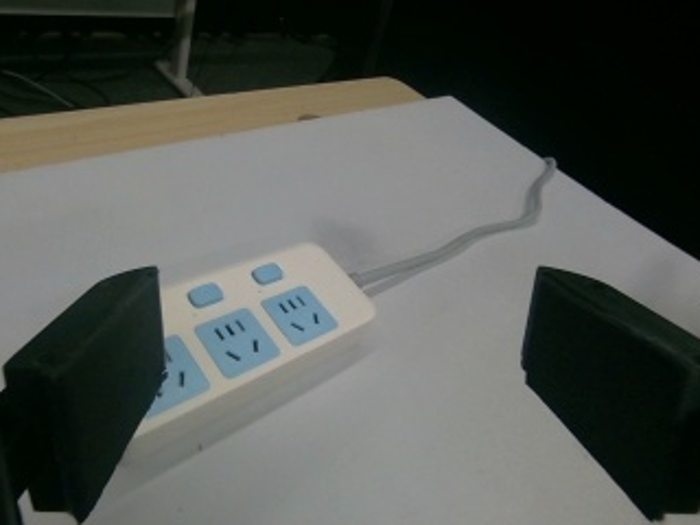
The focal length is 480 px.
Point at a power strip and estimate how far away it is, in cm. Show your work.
Position in the image: (265, 320)
Endpoints: (188, 281), (263, 413)
Size in pixels = √((263 − 188)² + (413 − 281)²) = 152 px
Physical size ≈ 8.2 cm
Depth = focal length × physical size ÷ size in pixels = 480 × 8.2 ÷ 152 = 25.9 cm
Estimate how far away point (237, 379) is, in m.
0.229
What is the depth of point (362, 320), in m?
0.280
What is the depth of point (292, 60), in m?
2.185
